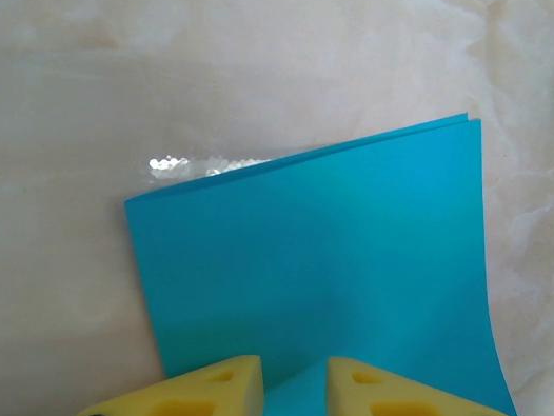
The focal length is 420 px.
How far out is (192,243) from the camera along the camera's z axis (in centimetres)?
8.1

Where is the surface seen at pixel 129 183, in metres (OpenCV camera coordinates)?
(-0.027, -0.004, 0.076)

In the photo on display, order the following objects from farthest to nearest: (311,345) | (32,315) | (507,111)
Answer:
(507,111) > (311,345) > (32,315)

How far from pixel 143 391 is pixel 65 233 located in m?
0.031

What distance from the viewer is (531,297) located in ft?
0.457

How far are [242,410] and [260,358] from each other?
23 mm

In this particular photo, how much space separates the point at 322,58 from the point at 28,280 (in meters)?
0.071

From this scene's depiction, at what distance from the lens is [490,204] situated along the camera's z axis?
12.2 cm

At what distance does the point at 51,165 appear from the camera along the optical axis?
0.232ft

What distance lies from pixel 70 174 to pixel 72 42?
0.071ft

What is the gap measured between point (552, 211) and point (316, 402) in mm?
104

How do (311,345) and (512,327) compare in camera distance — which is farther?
(512,327)

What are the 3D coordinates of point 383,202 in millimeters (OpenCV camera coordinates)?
(26, -1, 99)

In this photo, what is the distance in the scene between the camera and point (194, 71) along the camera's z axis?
79 mm

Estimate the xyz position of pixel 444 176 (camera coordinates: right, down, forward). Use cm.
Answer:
(4.5, -0.8, 10.9)

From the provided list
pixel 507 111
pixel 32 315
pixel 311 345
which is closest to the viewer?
pixel 32 315

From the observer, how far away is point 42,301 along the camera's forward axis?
7.3 centimetres

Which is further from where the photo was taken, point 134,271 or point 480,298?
point 480,298

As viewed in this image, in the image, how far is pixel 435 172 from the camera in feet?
0.351

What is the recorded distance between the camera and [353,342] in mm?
102

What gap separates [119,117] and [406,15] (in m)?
0.069

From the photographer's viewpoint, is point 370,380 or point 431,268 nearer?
point 370,380

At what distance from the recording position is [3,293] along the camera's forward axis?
7.0cm
